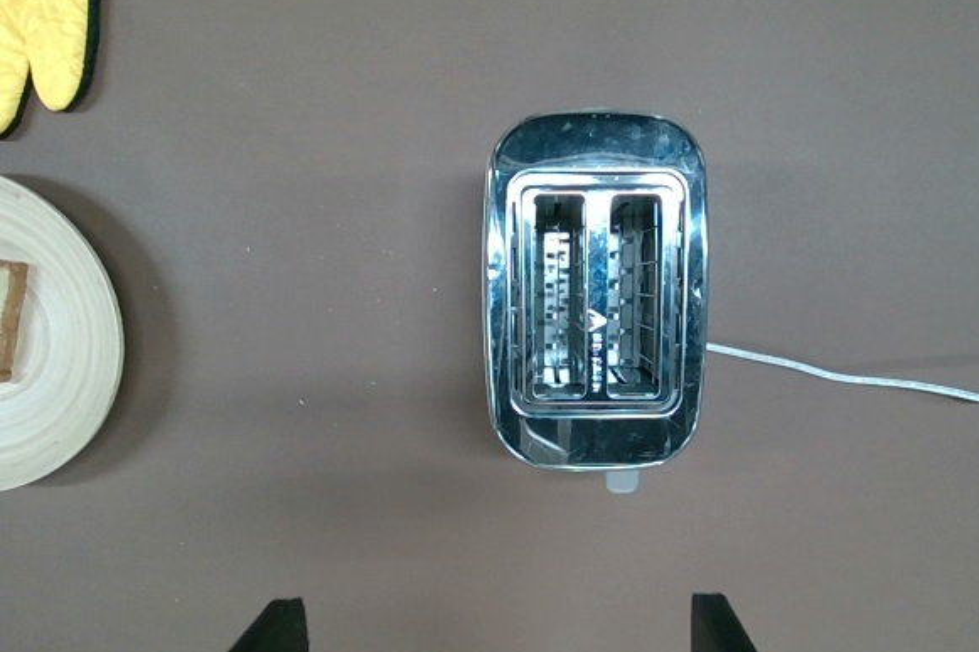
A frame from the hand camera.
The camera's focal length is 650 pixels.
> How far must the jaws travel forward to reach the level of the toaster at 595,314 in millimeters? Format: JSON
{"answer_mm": 295}
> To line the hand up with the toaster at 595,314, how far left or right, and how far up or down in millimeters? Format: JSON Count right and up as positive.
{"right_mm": 50, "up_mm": 64}
